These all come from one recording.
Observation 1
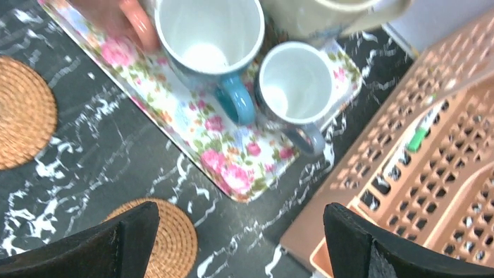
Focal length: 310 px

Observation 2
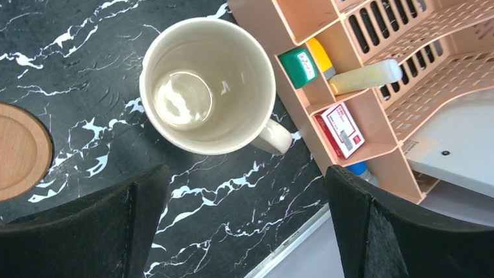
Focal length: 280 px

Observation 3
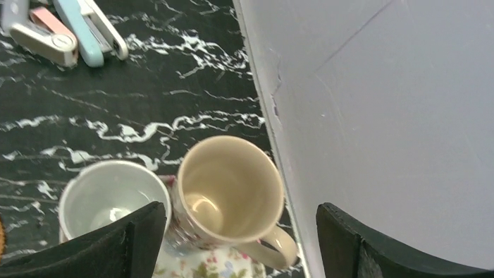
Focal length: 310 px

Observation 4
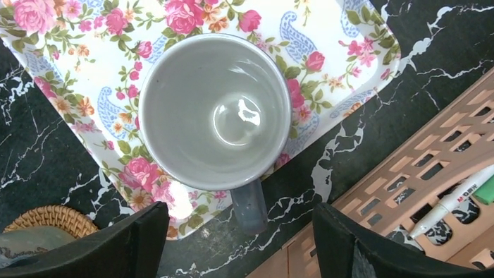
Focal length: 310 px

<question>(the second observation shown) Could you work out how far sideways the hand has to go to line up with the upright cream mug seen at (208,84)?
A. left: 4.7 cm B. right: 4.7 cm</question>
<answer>A</answer>
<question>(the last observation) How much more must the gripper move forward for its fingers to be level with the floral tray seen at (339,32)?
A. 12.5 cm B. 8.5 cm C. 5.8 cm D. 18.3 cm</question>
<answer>A</answer>
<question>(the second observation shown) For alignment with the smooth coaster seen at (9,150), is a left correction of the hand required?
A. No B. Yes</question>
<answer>B</answer>
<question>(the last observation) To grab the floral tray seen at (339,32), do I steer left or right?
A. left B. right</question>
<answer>B</answer>
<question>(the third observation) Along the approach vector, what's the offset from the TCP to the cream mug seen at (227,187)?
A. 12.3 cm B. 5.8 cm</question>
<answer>A</answer>
